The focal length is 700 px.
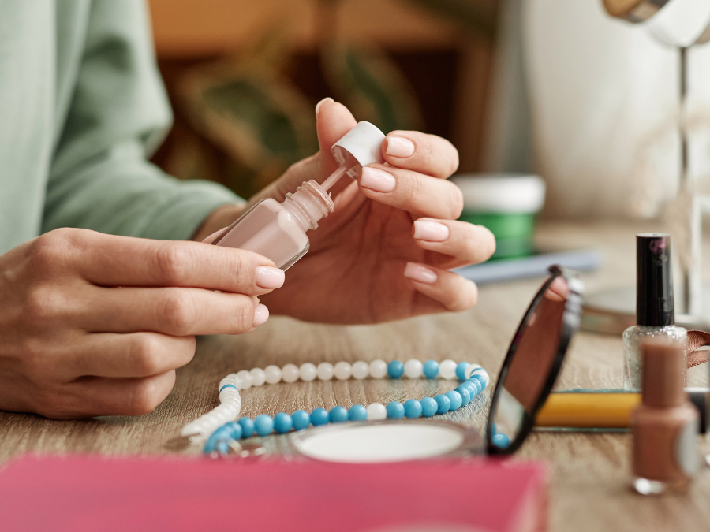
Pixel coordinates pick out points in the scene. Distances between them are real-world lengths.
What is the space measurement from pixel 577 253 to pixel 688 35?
35cm

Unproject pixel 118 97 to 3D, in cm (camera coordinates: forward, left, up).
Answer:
(90, 31, 22)

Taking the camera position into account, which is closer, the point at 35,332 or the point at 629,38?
the point at 35,332

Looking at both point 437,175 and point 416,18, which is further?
point 416,18

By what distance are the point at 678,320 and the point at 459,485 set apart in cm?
46

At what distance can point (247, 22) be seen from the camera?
7.94 feet

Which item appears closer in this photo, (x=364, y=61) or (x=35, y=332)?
(x=35, y=332)

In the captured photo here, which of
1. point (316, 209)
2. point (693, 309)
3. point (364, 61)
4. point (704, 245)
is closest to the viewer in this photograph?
point (316, 209)

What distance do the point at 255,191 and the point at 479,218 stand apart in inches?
45.6

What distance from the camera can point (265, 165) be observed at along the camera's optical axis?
2.07 meters

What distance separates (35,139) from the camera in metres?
0.78

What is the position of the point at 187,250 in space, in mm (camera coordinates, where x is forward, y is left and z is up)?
(397, 95, 9)

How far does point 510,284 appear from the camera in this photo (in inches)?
35.5

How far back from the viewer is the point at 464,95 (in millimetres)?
2306

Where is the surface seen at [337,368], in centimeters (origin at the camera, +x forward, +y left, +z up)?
(52, 1, -8)

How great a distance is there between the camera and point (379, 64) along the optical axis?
205cm

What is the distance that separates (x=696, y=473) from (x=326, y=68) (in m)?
2.12

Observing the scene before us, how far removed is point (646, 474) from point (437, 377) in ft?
0.75

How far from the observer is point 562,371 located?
515 mm

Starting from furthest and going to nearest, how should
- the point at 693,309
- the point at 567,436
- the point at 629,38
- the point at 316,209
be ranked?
the point at 629,38 → the point at 693,309 → the point at 316,209 → the point at 567,436

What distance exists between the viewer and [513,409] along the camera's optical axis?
33 centimetres

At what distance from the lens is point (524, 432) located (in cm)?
32

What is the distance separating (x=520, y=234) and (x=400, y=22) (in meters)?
1.48
